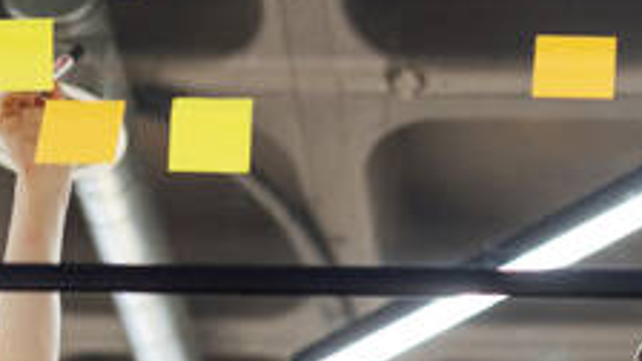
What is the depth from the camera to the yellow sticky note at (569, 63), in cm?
208.4
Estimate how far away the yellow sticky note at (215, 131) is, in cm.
209.3
